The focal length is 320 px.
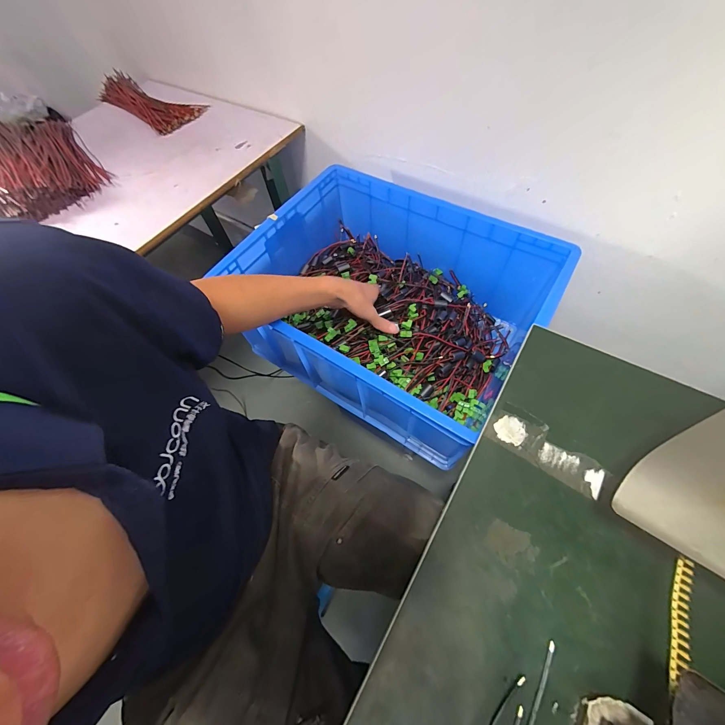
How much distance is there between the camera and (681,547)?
0.838ft

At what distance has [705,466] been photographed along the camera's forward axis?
0.25 metres

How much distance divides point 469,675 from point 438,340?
0.48 m

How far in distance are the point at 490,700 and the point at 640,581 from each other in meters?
0.18

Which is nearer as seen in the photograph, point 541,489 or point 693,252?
point 541,489

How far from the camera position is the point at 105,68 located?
102.9cm

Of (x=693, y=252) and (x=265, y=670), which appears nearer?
(x=265, y=670)

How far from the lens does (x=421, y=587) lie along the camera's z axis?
318 millimetres

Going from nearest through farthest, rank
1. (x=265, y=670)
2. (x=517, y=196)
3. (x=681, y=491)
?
1. (x=681, y=491)
2. (x=265, y=670)
3. (x=517, y=196)

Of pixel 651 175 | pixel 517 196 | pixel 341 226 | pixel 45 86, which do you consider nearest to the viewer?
pixel 651 175

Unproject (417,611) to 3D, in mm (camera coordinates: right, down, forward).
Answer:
(52, 237, 308)

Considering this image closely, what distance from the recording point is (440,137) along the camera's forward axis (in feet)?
2.07

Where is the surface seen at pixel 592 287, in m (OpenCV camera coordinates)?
(0.469, -0.152, 0.662)

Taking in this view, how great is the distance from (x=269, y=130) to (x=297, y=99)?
0.27m

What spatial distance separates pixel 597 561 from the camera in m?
0.32

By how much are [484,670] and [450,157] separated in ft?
2.54

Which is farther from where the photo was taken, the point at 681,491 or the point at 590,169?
the point at 590,169

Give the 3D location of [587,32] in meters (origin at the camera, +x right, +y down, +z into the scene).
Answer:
(0.301, -0.441, 0.433)

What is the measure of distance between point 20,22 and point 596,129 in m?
1.71

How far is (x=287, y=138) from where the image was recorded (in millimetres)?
755

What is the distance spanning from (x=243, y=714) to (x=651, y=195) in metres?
0.92

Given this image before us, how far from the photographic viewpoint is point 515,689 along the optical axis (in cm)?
27.4

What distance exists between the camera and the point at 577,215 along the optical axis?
23.25 inches
